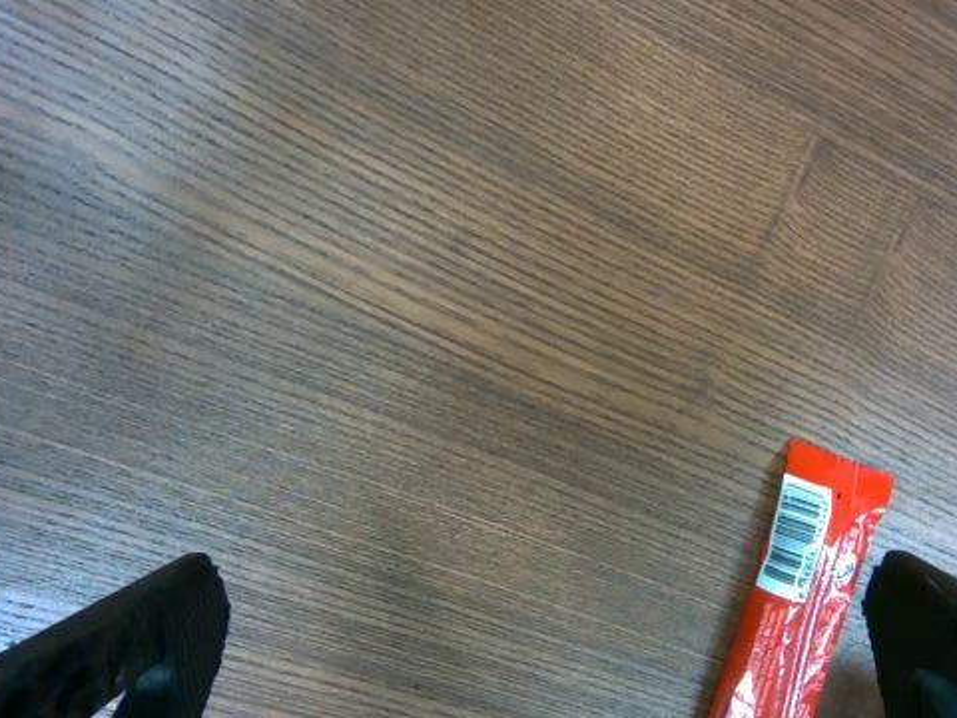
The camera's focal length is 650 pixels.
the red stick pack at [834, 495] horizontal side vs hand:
right
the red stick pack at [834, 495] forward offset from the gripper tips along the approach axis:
7.7cm
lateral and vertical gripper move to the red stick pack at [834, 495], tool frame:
8.1cm to the right, then 4.3cm down
